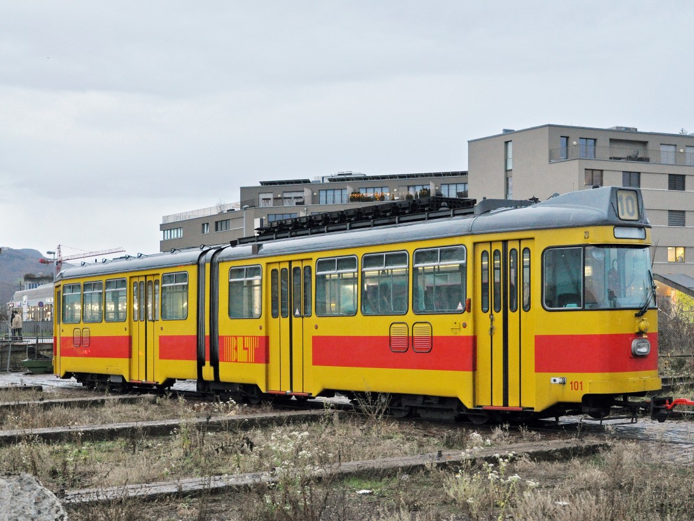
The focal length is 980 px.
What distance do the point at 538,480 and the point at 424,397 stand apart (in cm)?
597

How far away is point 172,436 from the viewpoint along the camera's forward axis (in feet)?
40.2

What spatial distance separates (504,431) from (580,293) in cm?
205

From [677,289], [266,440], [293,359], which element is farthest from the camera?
[677,289]

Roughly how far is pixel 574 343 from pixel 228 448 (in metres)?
4.59

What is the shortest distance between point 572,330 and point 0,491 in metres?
8.16

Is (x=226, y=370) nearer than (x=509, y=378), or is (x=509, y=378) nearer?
(x=509, y=378)

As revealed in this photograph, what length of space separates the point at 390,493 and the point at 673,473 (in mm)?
2641

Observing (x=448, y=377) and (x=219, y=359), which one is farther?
(x=219, y=359)

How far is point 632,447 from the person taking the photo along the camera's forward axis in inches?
386

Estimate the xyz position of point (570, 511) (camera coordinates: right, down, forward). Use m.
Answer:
(1.50, 1.69, 6.58)

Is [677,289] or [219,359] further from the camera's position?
[677,289]

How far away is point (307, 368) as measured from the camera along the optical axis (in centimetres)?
1668

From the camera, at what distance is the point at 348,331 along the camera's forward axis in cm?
1565

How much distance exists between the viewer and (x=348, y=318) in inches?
616

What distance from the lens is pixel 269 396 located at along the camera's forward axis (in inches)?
722

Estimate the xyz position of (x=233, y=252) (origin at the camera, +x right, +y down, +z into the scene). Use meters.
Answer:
(-2.17, -0.15, 18.76)

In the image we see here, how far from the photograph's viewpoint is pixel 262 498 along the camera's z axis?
7.45 meters

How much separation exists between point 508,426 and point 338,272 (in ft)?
14.3

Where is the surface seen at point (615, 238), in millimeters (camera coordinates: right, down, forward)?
(3416, -274, 12430)

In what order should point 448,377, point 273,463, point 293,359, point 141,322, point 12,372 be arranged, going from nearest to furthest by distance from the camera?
1. point 273,463
2. point 448,377
3. point 293,359
4. point 141,322
5. point 12,372

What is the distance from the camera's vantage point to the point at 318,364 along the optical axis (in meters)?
16.4

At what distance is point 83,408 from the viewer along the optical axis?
17023 mm
